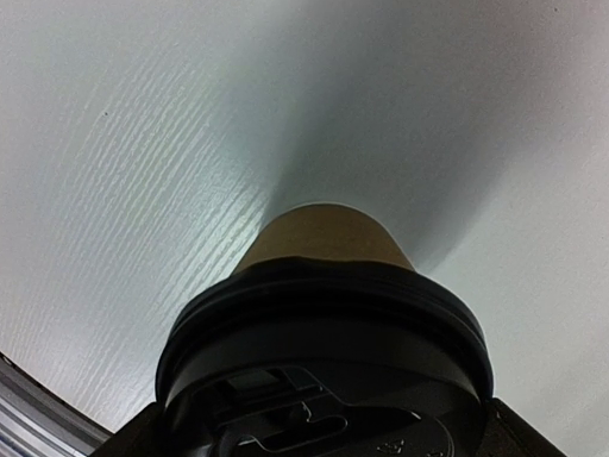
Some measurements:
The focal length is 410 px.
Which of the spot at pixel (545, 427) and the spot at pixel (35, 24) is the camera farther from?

the spot at pixel (545, 427)

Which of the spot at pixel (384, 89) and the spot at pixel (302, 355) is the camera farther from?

the spot at pixel (384, 89)

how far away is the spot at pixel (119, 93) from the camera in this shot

~15.5 cm

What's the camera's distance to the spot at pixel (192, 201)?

~17.1 cm

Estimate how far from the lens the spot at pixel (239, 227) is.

~17.5 cm

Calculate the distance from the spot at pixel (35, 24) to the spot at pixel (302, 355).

~18.3 cm

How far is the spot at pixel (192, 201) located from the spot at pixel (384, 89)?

~9.2 cm

